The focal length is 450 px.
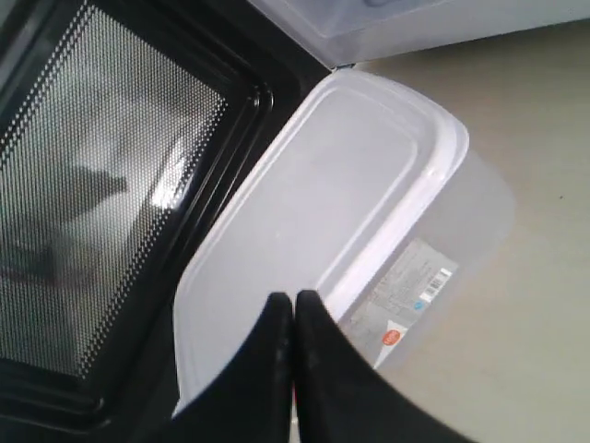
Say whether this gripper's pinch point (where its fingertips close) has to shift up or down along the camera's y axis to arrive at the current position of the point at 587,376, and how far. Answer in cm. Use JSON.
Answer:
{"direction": "down", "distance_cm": 2.5}

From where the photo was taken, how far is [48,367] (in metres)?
0.297

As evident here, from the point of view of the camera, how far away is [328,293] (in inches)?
7.29

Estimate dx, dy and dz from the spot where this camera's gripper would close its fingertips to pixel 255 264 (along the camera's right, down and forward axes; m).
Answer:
(-0.020, 0.002, 0.128)

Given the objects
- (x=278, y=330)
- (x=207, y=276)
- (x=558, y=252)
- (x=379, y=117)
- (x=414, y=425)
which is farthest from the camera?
(x=207, y=276)

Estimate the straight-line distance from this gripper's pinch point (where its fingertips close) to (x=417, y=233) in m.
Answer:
0.091

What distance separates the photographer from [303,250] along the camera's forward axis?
0.217 metres

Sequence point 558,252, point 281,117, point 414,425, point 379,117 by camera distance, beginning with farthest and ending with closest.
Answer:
point 281,117 > point 379,117 > point 558,252 > point 414,425

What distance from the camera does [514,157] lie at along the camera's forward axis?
0.215 meters

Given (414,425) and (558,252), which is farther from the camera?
(558,252)

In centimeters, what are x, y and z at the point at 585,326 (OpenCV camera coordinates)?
(10.0, 4.3, 15.7)

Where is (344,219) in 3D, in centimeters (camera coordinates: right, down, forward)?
(2.3, 0.8, 20.3)

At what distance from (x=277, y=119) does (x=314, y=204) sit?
0.131m

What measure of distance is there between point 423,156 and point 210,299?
6.14 inches

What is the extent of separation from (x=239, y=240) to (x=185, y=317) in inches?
2.34

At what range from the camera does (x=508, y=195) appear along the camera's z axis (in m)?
0.208

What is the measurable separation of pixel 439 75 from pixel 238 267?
17.4cm

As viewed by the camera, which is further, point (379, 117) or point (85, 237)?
point (85, 237)

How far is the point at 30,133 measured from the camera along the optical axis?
0.922 ft

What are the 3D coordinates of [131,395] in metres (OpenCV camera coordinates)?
(-0.108, 0.129, 0.305)

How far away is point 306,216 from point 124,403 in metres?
0.187

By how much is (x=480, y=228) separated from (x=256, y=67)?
19.9cm

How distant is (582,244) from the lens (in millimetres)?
172

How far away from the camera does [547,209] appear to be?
0.621 feet

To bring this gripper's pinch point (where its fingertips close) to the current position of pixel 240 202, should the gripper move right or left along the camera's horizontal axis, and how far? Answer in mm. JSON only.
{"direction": "left", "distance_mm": 35}

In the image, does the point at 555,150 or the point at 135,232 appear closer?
the point at 555,150

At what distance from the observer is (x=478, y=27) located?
22.8cm
